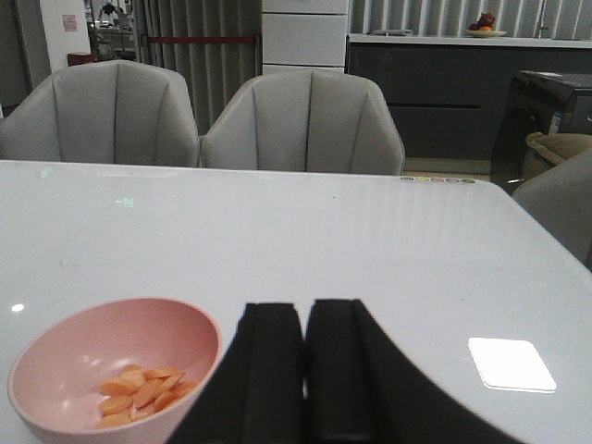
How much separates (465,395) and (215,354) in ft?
0.644

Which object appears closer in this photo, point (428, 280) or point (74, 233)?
point (428, 280)

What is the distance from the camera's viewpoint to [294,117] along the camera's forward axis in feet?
3.775

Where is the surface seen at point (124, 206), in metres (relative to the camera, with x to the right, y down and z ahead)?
(-0.259, -0.007, 0.700)

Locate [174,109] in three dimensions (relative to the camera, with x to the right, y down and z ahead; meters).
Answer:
(-0.289, -0.247, 1.110)

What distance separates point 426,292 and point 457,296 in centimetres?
3.1

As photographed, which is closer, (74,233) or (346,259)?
(346,259)

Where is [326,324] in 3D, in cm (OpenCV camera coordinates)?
(0.8, 2.7, 10.7)

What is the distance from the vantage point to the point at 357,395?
0.276 feet

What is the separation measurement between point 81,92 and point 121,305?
964 millimetres

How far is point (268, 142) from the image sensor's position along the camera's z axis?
114.3 cm

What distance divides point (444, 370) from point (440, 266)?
0.183 meters

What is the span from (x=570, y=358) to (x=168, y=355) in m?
0.343

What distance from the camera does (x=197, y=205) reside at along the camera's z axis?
710mm

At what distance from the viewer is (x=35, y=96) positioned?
112.4 centimetres

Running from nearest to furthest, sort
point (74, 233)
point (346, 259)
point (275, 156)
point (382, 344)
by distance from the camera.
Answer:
point (382, 344), point (346, 259), point (74, 233), point (275, 156)

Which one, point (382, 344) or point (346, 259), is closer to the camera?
point (382, 344)

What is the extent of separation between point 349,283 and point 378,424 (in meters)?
0.435

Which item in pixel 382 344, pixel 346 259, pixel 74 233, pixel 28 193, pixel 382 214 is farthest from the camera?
pixel 28 193

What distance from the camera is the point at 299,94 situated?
1153 mm

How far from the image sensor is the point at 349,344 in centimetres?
9.9

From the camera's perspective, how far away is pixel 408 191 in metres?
0.788

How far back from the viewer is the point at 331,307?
11.4 centimetres
